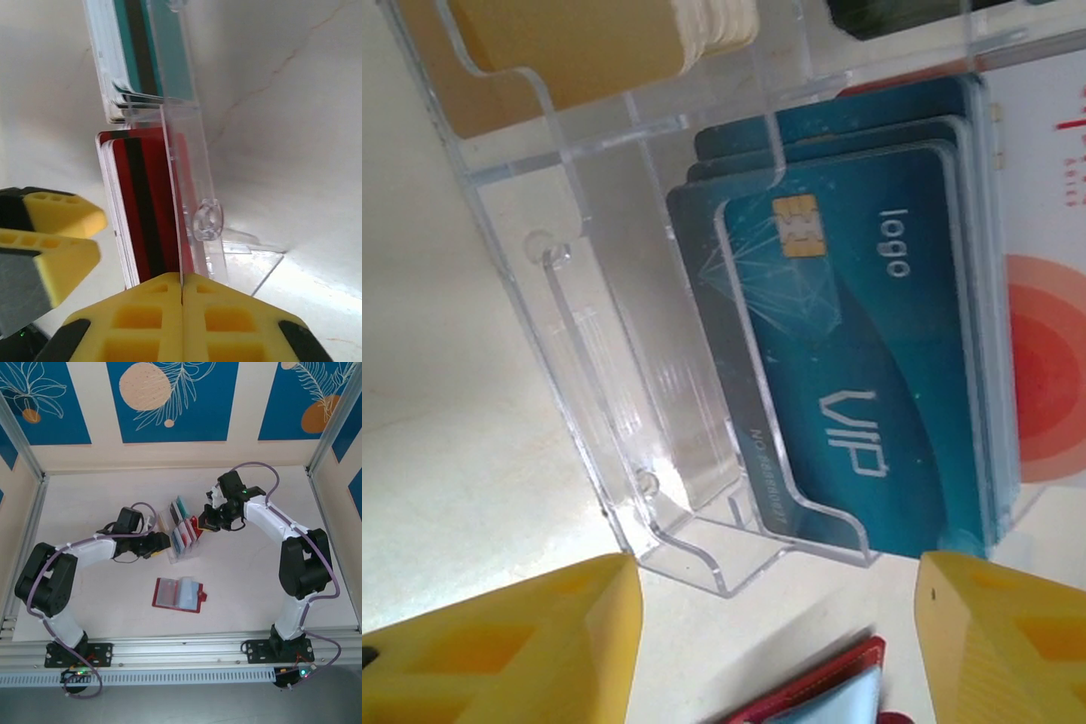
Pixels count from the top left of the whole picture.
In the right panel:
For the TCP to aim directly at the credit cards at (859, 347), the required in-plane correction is 1.5 cm right and 2.5 cm up.
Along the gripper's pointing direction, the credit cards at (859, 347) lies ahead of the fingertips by 3.4 cm.
